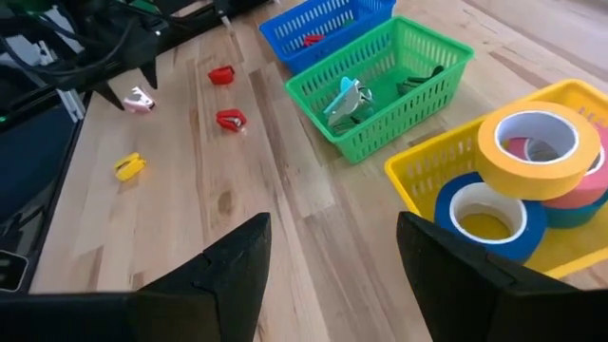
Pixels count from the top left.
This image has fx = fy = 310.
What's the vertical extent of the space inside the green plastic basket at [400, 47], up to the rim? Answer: ~0.054 m.
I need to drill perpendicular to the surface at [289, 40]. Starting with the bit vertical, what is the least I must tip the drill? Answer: ~79 deg.
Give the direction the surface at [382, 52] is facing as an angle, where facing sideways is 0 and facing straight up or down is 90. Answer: ~10 deg.
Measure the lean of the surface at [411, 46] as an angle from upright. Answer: ~9 deg.
